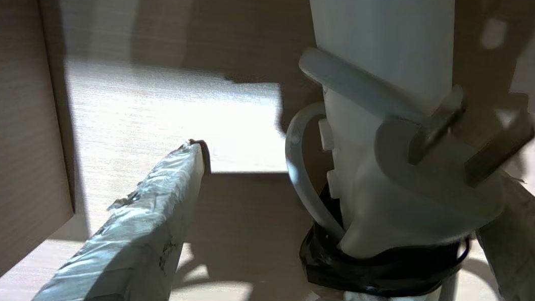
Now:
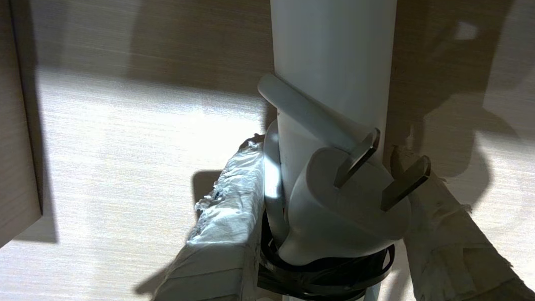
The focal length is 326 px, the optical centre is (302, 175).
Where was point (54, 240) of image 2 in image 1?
[88, 238]
